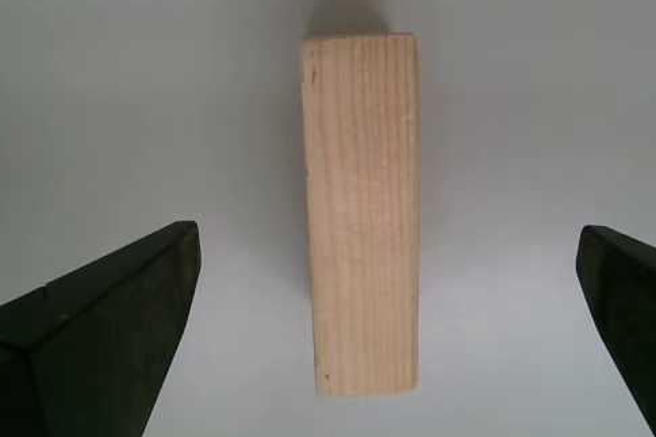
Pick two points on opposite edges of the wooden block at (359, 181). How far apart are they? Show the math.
Real size ≈ 11.3 cm
Endpoints: (359, 37), (359, 394)
Size in pixels = 394 − 37 = 357 px
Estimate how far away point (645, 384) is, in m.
0.09
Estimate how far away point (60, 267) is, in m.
0.23
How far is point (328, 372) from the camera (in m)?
0.17
